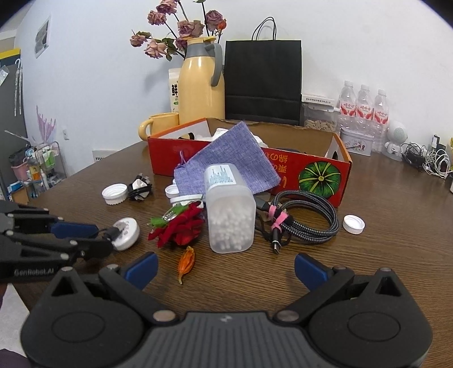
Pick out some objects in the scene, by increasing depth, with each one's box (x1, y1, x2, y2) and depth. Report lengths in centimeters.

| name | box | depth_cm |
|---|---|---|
| clear plastic cotton swab container | [204, 164, 256, 253] | 18.2 |
| dried orange flower bud | [178, 246, 195, 284] | 18.4 |
| red fabric rose | [148, 202, 204, 248] | 19.1 |
| white plastic bottle cap | [112, 217, 140, 251] | 19.9 |
| white plastic bottle cap | [343, 215, 365, 235] | 22.7 |
| red cardboard box | [148, 118, 352, 207] | 25.2 |
| coiled black braided cable | [272, 190, 339, 244] | 27.0 |
| blue cloth | [174, 122, 281, 196] | 27.7 |
| white plastic bottle cap | [102, 183, 127, 205] | 28.0 |
| white plastic bottle cap | [165, 184, 179, 199] | 29.9 |
| yellow thermos jug | [178, 37, 225, 124] | 50.0 |
| clear plastic water bottle | [372, 89, 389, 152] | 51.4 |
| clear plastic water bottle | [356, 84, 375, 136] | 53.5 |
| clear plastic water bottle | [339, 81, 356, 116] | 55.6 |
| black paper bag | [224, 17, 302, 125] | 56.7 |
| yellow mug | [138, 113, 179, 141] | 56.7 |

